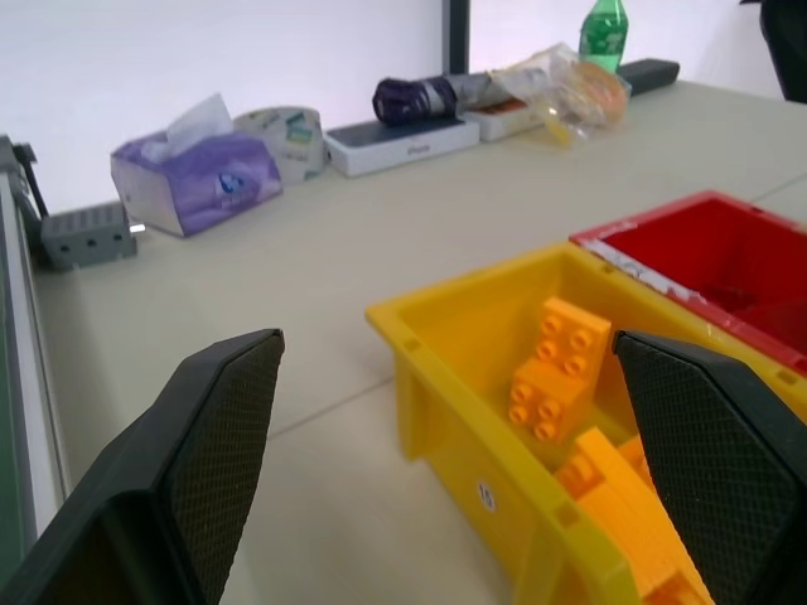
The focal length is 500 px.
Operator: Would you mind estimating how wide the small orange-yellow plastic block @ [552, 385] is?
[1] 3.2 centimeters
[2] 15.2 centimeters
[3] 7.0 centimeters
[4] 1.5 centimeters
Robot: 1
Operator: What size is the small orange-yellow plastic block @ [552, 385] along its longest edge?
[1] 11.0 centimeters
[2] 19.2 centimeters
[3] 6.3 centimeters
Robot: 3
